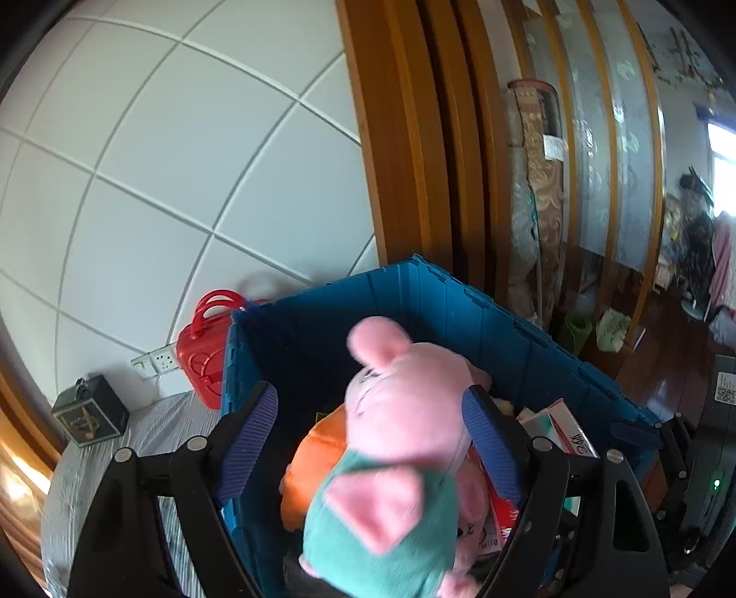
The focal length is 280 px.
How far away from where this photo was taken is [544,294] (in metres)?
1.03

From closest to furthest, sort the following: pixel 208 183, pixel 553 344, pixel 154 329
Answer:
pixel 553 344 < pixel 208 183 < pixel 154 329

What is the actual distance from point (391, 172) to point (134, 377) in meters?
0.98

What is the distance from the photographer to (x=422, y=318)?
1.987ft

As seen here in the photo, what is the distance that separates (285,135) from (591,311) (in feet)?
4.84

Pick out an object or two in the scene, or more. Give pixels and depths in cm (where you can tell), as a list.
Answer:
- pink pig plush (405, 433)
- orange plush (318, 456): 20.5 cm
- open blue crate (506, 331): 36.5 cm
- striped cloth (138, 442)
- wall socket (154, 361): 67.2 cm
- small dark box (90, 412)

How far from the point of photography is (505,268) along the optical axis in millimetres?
937

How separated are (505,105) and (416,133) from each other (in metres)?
0.46

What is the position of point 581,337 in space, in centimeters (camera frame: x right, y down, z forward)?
(94.4, 12.0, 97.6)

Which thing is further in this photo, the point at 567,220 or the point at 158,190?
the point at 567,220

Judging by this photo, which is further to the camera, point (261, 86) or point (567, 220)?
point (567, 220)

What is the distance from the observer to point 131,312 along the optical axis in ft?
1.96

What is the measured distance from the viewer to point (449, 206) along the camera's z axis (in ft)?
2.39

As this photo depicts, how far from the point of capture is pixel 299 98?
57.8cm

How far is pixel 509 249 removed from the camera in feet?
2.99

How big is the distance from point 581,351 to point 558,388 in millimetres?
1093

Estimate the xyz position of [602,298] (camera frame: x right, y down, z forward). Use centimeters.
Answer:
(109.8, -5.5, 97.2)

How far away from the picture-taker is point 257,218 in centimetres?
67.6
